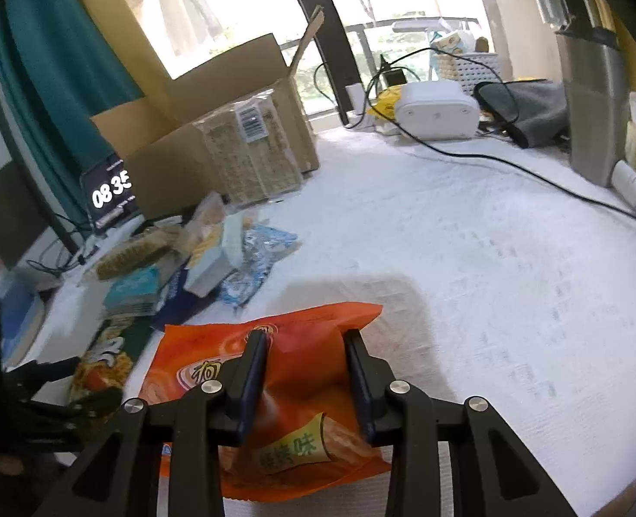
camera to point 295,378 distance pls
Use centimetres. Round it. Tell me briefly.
Close to 9 centimetres.
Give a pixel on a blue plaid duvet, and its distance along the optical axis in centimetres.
I don't see any blue plaid duvet in this image.
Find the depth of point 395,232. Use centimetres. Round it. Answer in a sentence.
The camera is 20 centimetres from point 395,232.
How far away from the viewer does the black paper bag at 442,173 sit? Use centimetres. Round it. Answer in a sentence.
I can't tell, because I don't see any black paper bag.
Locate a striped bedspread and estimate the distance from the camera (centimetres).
I'd need a view that shows the striped bedspread, and this one doesn't.
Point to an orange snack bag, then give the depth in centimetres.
308,363, 10 centimetres
